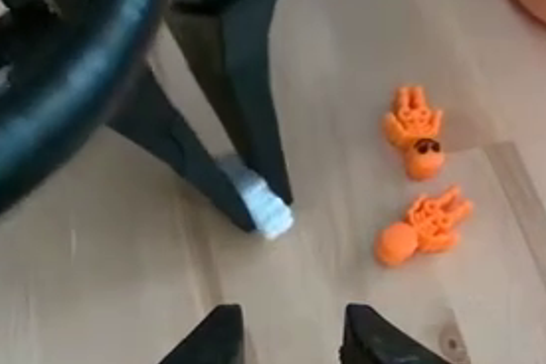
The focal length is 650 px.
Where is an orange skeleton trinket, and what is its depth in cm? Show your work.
Pixel: (438, 214)
Edges: (415, 200), (431, 251)
Apparent size = sqrt((431 - 415)^2 + (251 - 200)^2) = 53 px
True size: about 1.8 cm
Depth = focal length * true size / apparent size = 650 * 1.8 / 53 = 22.1 cm
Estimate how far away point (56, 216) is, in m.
0.222
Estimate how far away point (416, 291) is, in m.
0.210
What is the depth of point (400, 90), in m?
0.232
